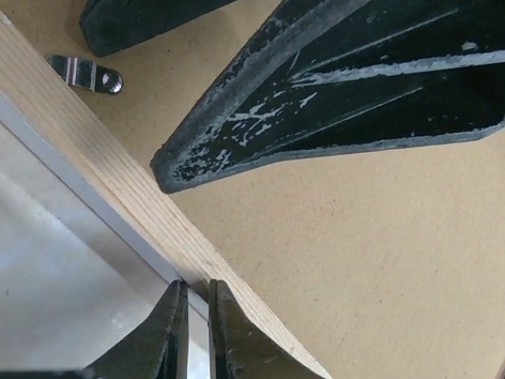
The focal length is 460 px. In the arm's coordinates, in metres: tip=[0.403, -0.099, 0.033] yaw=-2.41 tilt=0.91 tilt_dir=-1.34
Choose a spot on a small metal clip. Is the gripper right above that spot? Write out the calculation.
Small metal clip: pixel (85, 75)
Going straight down, the gripper lands at: (196, 292)
Gap right in the picture ≈ -0.034 m
Gap up in the picture ≈ 0.065 m
Picture right, in the arm's axes = (cos(yaw), sin(yaw)) = (cos(-2.41), sin(-2.41)) = (-0.744, -0.668)
Picture up, in the arm's axes = (-sin(yaw), cos(yaw)) = (0.668, -0.744)
Move = gap right × picture right + gap up × picture up = -0.034 × (-0.744, -0.668) + 0.065 × (0.668, -0.744) = (0.069, -0.026) m
New position = tip + move = (0.403, -0.099) + (0.069, -0.026) = (0.472, -0.125) m
Distance to move = √(0.069² + (-0.026)²) = 0.074 m
Lined up (within 0.02 m)? 0.074 ≥ 0.02, so no
